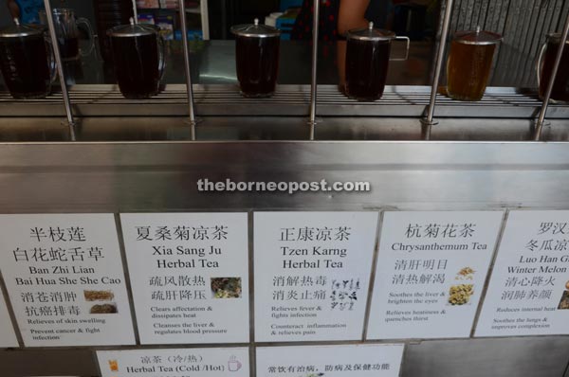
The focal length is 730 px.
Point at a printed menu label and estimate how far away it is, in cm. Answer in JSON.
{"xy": [431, 273], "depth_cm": 129.5}
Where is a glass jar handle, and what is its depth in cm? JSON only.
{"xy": [541, 63], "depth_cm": 123.9}
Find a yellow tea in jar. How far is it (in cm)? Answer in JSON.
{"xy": [470, 64], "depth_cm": 118.6}
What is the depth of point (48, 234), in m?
1.219
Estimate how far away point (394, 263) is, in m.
1.281
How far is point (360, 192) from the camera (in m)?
1.202
